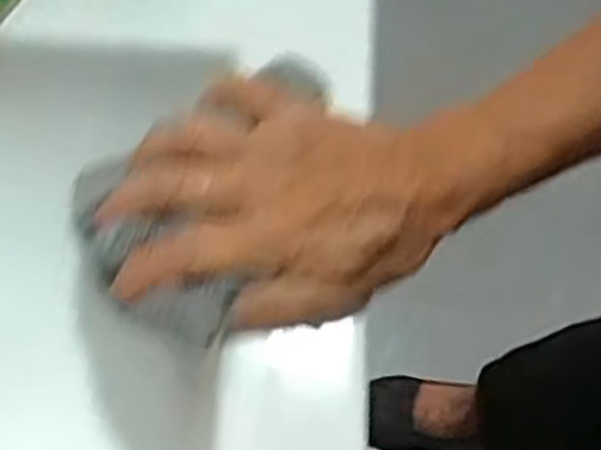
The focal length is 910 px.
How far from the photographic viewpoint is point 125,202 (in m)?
0.396

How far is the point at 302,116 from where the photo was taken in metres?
0.407

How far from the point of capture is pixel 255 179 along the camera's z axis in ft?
1.247

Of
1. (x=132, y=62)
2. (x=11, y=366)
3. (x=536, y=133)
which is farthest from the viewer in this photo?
(x=11, y=366)

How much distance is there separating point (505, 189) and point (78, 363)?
0.915 ft

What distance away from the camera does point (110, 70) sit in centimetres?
45.3

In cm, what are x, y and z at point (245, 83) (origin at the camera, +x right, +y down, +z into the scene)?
(-2.5, -6.4, 41.1)

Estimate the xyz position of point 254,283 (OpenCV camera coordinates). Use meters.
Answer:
(-0.019, 0.024, 0.373)

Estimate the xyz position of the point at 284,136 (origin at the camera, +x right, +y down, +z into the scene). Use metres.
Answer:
(-0.007, -0.039, 0.397)

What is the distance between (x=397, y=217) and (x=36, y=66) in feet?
0.664

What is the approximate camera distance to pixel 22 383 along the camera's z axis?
0.522m

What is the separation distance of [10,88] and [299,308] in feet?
0.659

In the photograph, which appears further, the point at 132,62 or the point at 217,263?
the point at 132,62

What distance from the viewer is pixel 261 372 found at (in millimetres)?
381

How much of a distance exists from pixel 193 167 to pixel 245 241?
1.62 inches

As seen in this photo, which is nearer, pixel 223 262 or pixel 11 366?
pixel 223 262

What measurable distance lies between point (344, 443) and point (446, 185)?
0.113 meters

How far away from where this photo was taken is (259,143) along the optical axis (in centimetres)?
39.5

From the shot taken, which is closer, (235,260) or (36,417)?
(235,260)

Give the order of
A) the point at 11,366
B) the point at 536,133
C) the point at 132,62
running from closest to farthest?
the point at 536,133 → the point at 132,62 → the point at 11,366

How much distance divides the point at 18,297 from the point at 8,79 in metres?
0.134

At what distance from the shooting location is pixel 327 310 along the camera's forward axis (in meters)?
0.377

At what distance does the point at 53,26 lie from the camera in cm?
78.7
